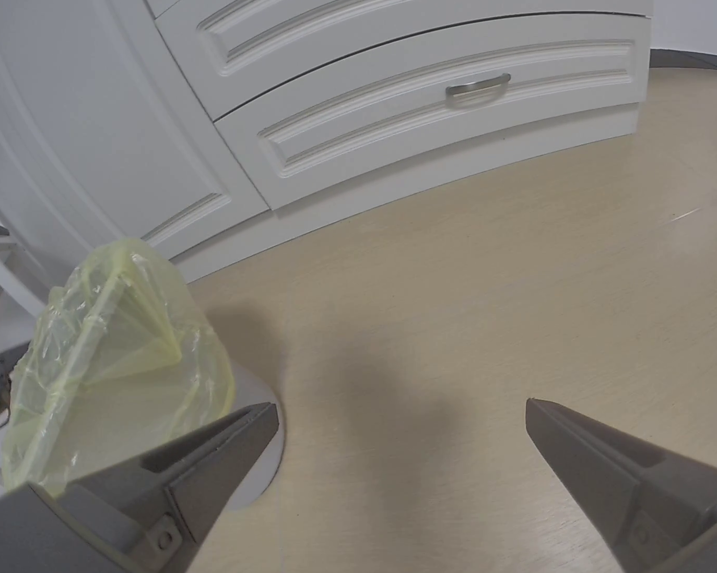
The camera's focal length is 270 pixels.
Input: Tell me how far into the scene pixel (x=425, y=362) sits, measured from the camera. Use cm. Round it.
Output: 28 cm
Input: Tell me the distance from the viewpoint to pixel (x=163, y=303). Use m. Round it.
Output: 0.18 m
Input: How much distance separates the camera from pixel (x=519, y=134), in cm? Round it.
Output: 38 cm
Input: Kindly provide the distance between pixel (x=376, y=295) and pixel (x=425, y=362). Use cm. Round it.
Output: 12 cm
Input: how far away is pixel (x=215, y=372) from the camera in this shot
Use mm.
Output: 207 mm
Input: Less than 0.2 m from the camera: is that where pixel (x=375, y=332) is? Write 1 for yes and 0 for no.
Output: 0
